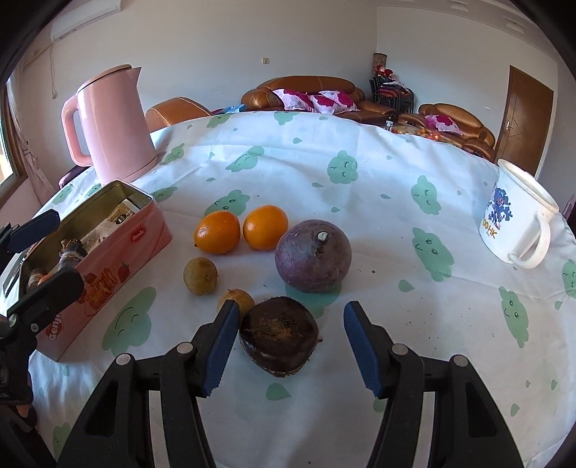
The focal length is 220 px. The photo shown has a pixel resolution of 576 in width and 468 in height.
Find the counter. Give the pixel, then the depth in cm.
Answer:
(396, 201), 24.3 cm

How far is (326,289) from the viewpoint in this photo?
0.465ft

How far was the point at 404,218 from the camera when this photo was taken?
0.713ft

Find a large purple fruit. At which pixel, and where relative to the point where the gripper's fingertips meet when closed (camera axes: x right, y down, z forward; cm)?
(313, 255), offset (1.2, -3.2, 0.0)

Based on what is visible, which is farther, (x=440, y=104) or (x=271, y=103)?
(x=440, y=104)

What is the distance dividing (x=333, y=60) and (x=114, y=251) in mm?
3851

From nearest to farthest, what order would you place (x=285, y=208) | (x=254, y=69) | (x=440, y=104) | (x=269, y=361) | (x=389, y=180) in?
(x=269, y=361) → (x=285, y=208) → (x=389, y=180) → (x=254, y=69) → (x=440, y=104)

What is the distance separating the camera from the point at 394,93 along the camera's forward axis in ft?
8.802

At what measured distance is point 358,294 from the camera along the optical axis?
0.504 feet

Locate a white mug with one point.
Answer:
[518, 223]

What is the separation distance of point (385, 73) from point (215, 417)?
443.7 centimetres

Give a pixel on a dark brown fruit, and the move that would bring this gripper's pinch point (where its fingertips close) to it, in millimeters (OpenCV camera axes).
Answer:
(279, 334), offset (-7, 9, -20)

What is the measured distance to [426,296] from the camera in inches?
5.83

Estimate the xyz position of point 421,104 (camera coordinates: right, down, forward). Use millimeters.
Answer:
(2319, -2545, 2794)

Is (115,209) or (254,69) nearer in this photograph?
(115,209)

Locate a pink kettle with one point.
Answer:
[115,126]

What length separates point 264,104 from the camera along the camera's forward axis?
80.46 inches

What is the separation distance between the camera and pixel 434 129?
85.91 inches

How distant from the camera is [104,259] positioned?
0.138 m

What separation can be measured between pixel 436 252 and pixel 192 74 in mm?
2693

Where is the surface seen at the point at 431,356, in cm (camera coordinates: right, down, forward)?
(9.5, 7.4, 11.4)

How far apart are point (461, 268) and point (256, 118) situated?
0.372 m
